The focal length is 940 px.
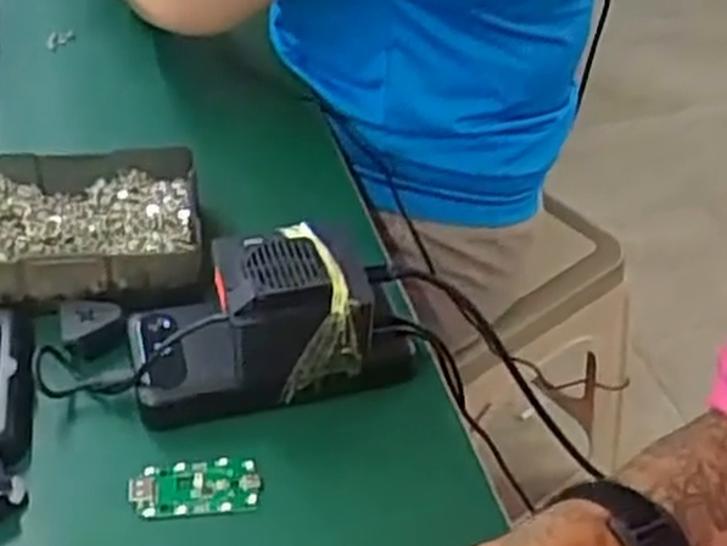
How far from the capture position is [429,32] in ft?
2.430

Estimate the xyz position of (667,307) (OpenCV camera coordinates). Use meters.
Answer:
(0.549, 0.063, 1.696)

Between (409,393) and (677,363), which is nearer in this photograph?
(409,393)

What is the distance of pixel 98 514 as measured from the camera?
1.592ft

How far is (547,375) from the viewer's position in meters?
1.005

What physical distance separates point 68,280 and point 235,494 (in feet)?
0.574

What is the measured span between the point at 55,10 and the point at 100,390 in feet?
1.623

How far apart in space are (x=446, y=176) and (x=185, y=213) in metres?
0.273

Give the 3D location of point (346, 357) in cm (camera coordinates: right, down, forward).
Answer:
(-0.9, 4.6, 51.3)

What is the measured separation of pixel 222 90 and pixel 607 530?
22.22 inches

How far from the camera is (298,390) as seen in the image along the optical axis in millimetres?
519

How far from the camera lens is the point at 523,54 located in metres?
0.766

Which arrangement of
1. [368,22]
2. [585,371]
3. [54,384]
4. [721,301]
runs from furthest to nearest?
[721,301]
[585,371]
[368,22]
[54,384]

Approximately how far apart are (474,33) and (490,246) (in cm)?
19.2

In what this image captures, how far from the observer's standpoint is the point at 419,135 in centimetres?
77.4

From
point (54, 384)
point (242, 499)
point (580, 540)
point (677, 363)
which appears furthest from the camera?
point (677, 363)

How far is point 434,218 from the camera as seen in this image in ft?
2.690

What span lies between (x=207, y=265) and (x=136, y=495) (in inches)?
6.07

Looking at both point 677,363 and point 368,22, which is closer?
point 368,22

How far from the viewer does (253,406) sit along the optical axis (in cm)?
52.2

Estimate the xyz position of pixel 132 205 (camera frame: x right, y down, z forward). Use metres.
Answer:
(-0.154, -0.045, 0.626)

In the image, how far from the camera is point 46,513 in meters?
0.474

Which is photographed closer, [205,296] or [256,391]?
[256,391]
